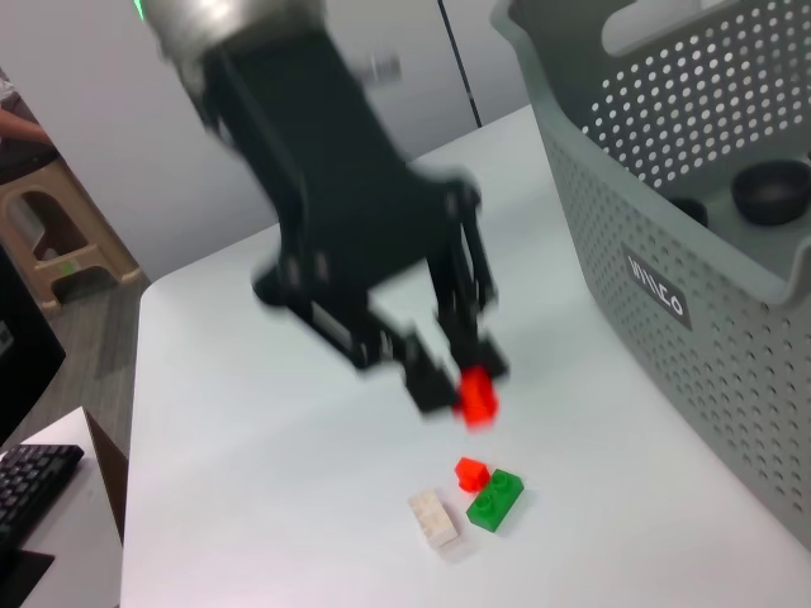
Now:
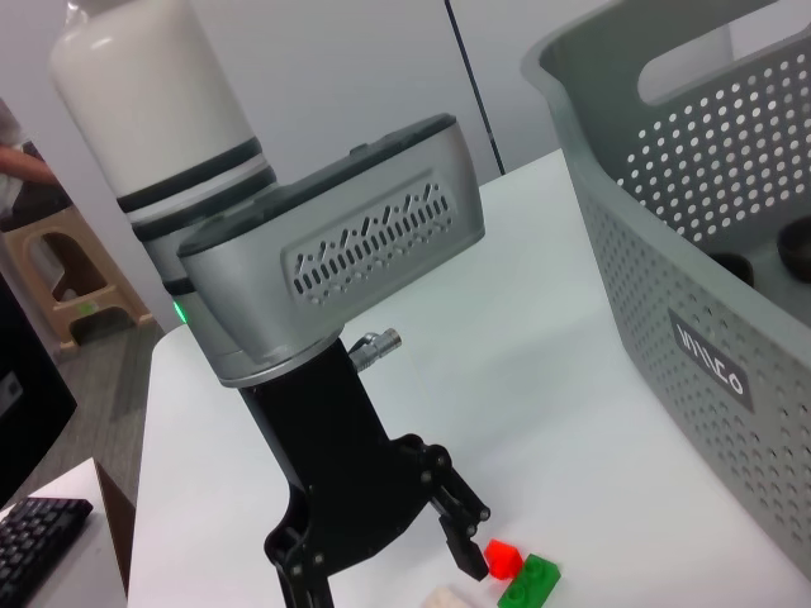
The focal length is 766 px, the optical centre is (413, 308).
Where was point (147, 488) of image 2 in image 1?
[140, 424]
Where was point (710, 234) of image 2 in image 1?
[669, 181]
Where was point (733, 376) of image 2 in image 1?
[674, 299]
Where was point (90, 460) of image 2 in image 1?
[80, 409]
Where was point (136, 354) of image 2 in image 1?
[119, 313]
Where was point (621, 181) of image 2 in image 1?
[586, 129]
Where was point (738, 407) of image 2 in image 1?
[679, 327]
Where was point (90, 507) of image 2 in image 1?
[81, 452]
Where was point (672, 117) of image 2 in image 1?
[634, 67]
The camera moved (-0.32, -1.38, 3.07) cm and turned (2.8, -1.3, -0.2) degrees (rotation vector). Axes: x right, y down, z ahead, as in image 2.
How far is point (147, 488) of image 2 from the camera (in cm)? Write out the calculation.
Same point in image 1: (140, 424)
Lens distortion: small
With the camera's turn undone = (140, 424) rotated by (-2.8, 1.3, 0.2) degrees = (157, 461)
Disparity in y = 461 − 488 = -27 px
Pixels from centre = 461 − 308 = 153 px
Depth = (focal length × move down − pixels from centre × move ahead) / disparity = (766 × (-1.38) − 153 × 3.07) / (-27) = (-1057.08 − 469.71) / (-27) = -1526.79 / (-27) = 56.5 cm
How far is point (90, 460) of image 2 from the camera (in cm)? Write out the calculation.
Same point in image 1: (80, 409)
Lens distortion: small
With the camera's turn undone = (80, 409) rotated by (-2.8, 1.3, 0.2) degrees = (98, 445)
Disparity in y = 445 − 460 = -15 px
Pixels from centre = 445 − 308 = 137 px
Depth = (focal length × move down − pixels from centre × move ahead) / disparity = (766 × (-1.38) − 137 × 3.07) / (-15) = (-1057.08 − 420.59) / (-15) = -1477.67 / (-15) = 98.5 cm
